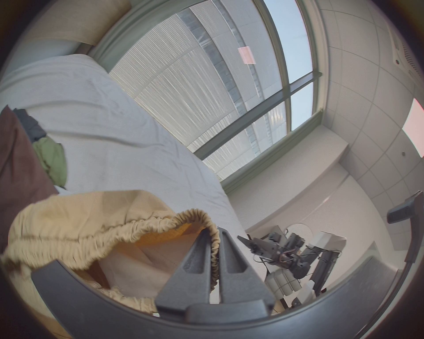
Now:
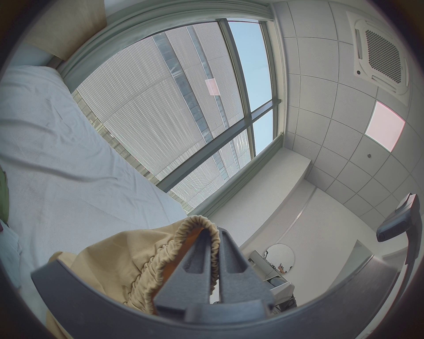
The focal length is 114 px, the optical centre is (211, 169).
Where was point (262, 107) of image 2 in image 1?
[301, 79]
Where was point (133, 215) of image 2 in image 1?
[179, 176]
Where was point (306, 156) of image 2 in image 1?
[344, 138]
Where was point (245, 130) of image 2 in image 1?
[282, 103]
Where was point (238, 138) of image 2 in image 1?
[273, 111]
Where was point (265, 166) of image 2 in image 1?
[300, 143]
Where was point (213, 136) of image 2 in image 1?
[247, 107]
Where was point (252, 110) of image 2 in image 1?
[290, 82]
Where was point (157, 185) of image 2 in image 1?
[193, 153]
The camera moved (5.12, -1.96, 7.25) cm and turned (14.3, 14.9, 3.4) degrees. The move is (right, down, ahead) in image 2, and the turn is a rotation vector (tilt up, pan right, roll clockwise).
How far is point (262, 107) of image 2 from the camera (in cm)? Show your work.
Same point in image 1: (301, 79)
Lens distortion: too large to triangulate
Estimated depth ≈ 175.1 cm
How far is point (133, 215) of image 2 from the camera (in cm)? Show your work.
Same point in image 1: (179, 176)
Lens distortion: too large to triangulate
Estimated depth ≈ 49.3 cm
